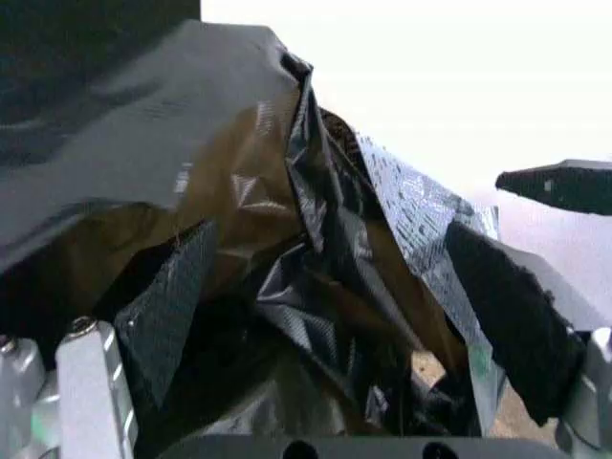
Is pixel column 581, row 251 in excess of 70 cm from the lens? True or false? false
